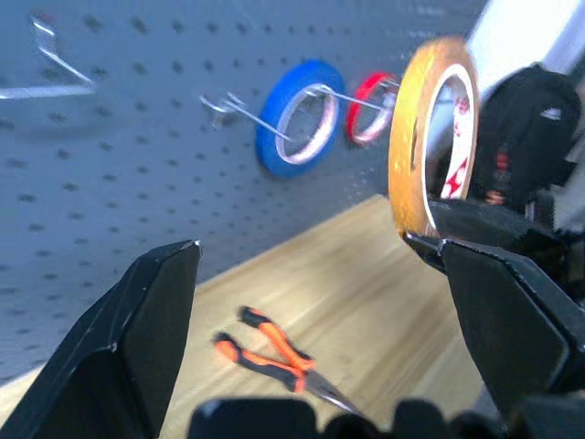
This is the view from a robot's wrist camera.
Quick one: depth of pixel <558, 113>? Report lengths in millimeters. 843 mm
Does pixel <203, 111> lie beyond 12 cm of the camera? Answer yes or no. Yes
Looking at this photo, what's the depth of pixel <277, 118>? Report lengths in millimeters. 332 mm
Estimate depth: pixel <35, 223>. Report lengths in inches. 9.6 in
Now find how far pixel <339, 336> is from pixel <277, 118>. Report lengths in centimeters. 23.5 cm
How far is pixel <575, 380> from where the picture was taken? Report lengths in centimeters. 6.1 cm
